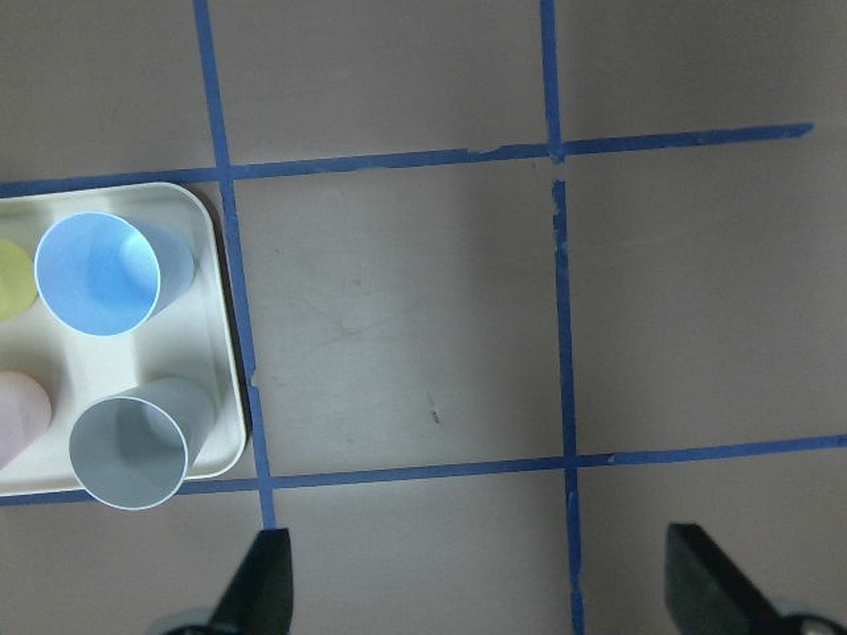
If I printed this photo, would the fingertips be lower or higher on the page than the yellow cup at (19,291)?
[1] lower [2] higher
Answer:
1
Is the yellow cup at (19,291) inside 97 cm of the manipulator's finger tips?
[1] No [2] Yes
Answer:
2
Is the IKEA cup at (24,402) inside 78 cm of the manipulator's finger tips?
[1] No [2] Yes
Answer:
2
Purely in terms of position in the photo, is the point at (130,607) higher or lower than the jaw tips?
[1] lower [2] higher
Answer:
1
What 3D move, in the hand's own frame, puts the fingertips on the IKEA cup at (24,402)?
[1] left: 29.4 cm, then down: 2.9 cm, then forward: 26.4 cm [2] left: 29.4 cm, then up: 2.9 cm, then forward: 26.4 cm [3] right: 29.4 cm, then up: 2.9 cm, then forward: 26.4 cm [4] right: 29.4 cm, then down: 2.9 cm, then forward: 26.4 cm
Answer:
1
